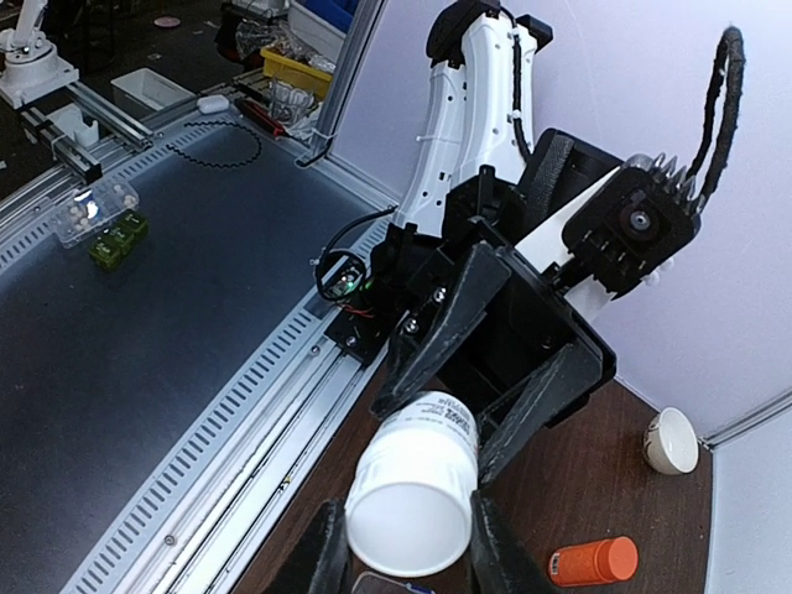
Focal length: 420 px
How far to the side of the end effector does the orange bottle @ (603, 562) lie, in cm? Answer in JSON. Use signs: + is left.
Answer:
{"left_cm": -21.6}
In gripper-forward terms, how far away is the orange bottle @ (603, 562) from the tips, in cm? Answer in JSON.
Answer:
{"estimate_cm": 14.7}
